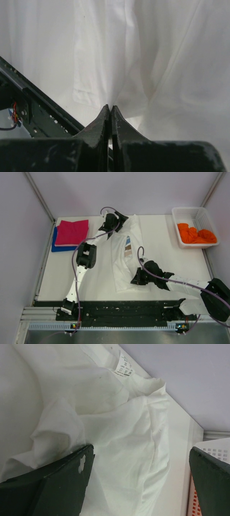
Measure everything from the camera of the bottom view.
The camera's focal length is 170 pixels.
How far forward until the jaws are level with the neck label at (x=124, y=367)? Give it in metres.
Answer:
For the fingertips to be even with the neck label at (x=124, y=367), the arm must advance 0.088 m.
Are you pointing at the neck label at (x=124, y=367) closely enough that the miss is under 0.02 m?
Answer:
Nope.
